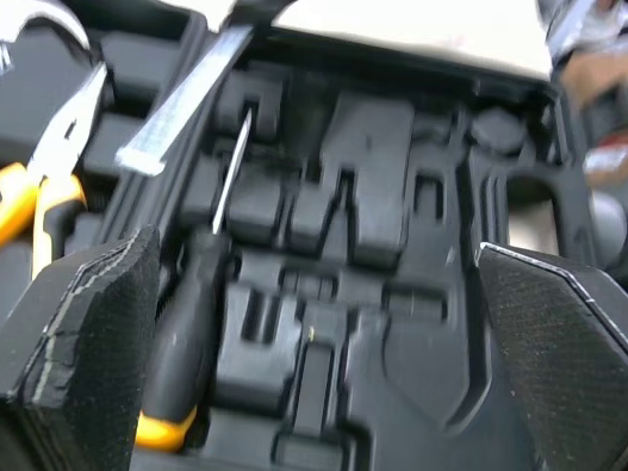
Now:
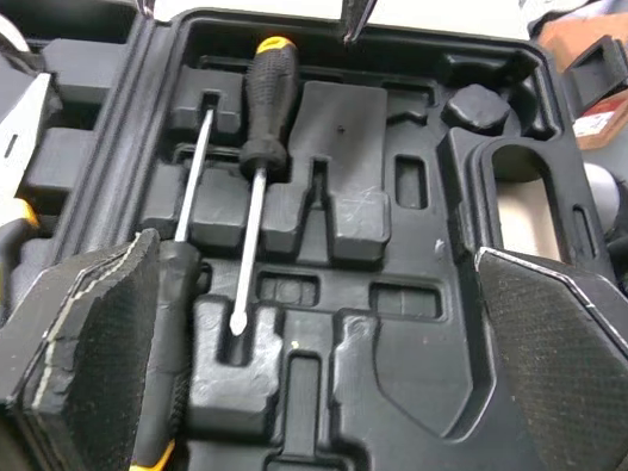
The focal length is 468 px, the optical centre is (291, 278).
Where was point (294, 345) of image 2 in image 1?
[311, 334]
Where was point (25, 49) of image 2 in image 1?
[85, 43]
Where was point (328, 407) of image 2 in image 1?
[337, 391]
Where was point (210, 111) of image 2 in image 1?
[250, 113]
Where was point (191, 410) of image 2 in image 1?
[215, 381]
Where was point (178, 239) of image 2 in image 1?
[214, 228]
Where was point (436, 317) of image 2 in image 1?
[442, 319]
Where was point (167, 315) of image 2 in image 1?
[201, 296]
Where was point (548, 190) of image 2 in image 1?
[556, 216]
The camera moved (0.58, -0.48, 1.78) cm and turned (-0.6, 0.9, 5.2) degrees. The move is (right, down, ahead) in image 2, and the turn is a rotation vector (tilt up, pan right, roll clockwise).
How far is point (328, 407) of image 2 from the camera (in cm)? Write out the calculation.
Match in image 1: (337, 391)
Lens distortion: small
Corrected for the turn = (337, 391) rotated by (0.6, -0.9, -5.2) degrees = (339, 381)
Parallax in y = 381 − 407 = -26 px
Pixels from centre = 381 − 278 = 103 px
Depth = (focal length × move down − pixels from centre × move ahead) ÷ parallax = (468 × (-0.48) − 103 × 1.78) ÷ (-26) = (-224.64 − 183.34) ÷ (-26) = -407.98 ÷ (-26) = 15.7 cm
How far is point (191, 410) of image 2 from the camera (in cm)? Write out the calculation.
Match in image 1: (215, 381)
Lens distortion: small
Corrected for the turn = (215, 381) rotated by (0.6, -0.9, -5.2) degrees = (217, 383)
Parallax in y = 383 − 410 = -27 px
Pixels from centre = 383 − 278 = 105 px
Depth = (focal length × move down − pixels from centre × move ahead) ÷ parallax = (468 × (-0.48) − 105 × 1.78) ÷ (-27) = (-224.64 − 186.9) ÷ (-27) = -411.54 ÷ (-27) = 15.2 cm
